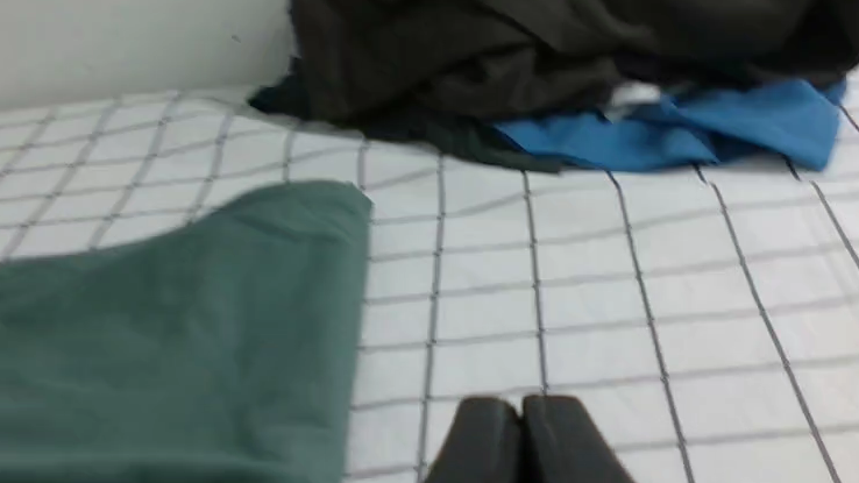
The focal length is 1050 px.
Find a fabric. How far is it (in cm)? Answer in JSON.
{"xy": [715, 126], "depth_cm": 57.8}
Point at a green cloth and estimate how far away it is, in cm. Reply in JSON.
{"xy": [37, 426], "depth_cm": 39.8}
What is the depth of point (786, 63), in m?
0.618
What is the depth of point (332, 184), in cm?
54.7
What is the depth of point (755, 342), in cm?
43.6
